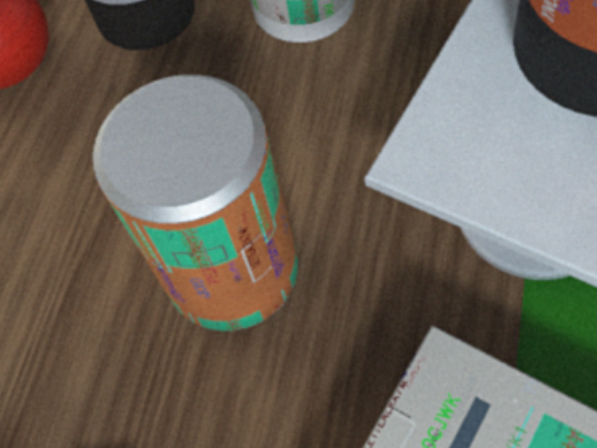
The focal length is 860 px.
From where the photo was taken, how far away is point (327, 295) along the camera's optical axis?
16.60 inches

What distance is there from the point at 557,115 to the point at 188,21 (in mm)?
246

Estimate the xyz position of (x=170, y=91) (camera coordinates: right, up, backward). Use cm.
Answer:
(-5.0, 5.2, -33.6)

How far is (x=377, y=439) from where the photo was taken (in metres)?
0.325

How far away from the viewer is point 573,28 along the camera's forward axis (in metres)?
0.307

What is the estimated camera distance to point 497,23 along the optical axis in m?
0.371

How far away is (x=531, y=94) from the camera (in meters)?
0.352

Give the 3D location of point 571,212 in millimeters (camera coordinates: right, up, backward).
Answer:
(105, 4, -326)

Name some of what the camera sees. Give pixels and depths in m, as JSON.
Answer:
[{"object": "can", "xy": [201, 198], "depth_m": 0.312}]

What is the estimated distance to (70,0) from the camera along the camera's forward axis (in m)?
0.527

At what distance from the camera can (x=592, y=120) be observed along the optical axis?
0.343 meters

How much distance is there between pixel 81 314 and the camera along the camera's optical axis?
1.415ft
